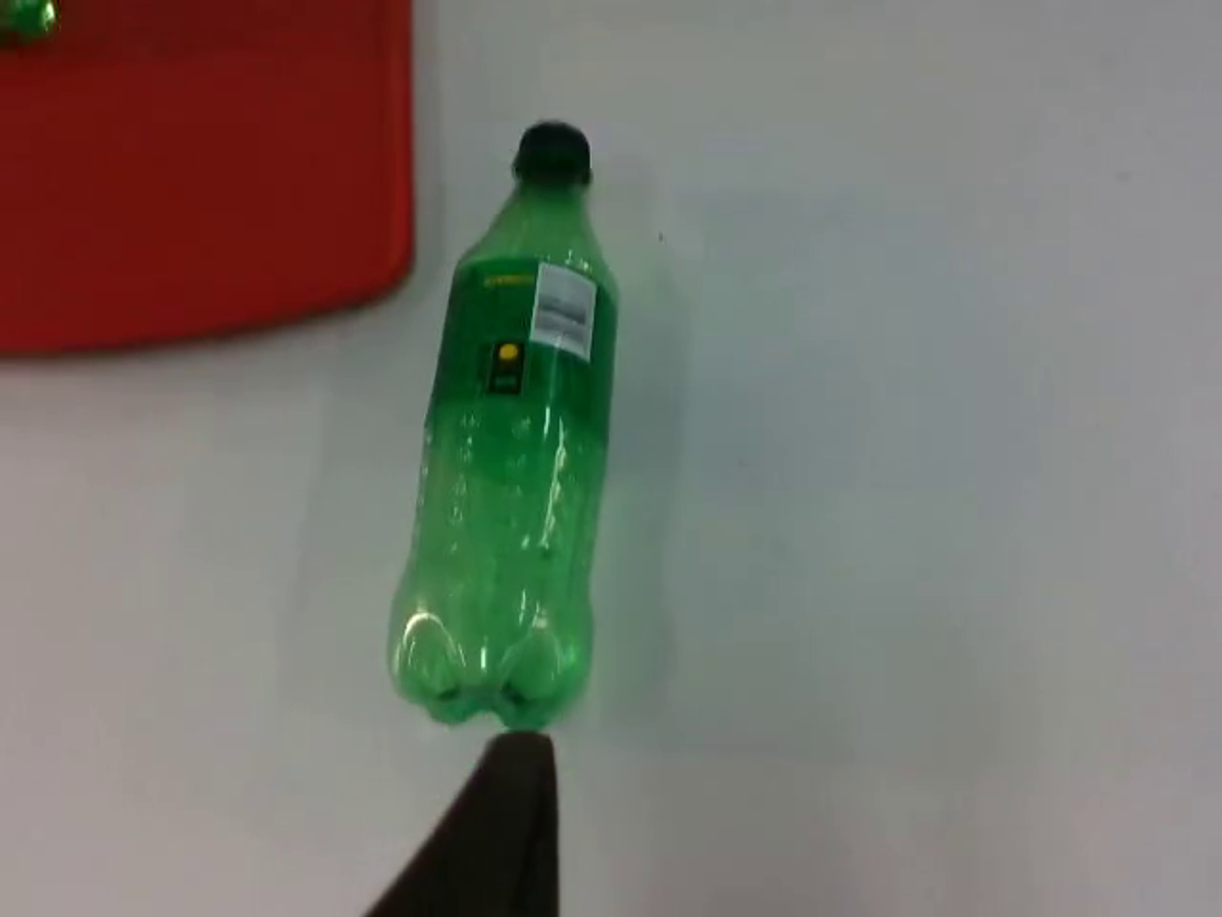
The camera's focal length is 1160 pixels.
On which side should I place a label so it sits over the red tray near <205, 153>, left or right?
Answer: Left.
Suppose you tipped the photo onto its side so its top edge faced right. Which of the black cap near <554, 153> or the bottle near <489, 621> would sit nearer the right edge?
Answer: The black cap.
